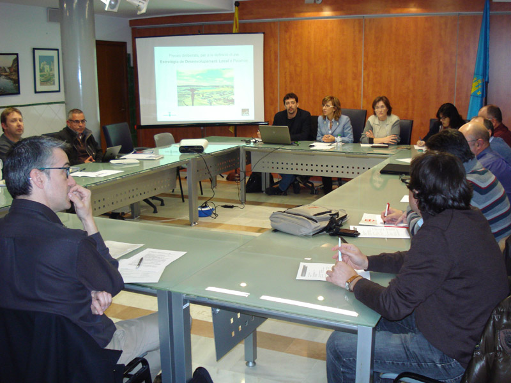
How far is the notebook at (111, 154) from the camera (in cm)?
446.9
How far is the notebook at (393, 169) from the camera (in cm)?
410.5
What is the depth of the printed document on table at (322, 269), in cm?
197.6
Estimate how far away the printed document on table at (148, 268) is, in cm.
204.3
